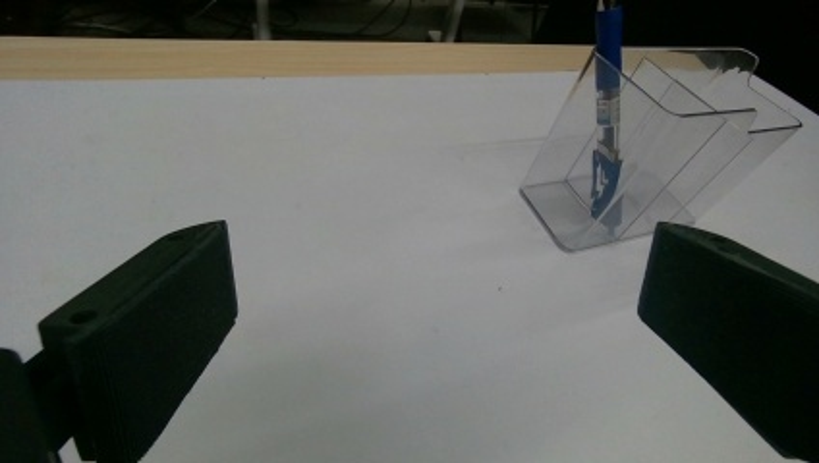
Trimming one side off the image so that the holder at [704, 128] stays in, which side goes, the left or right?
Left.
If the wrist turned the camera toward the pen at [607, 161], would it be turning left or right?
Right.
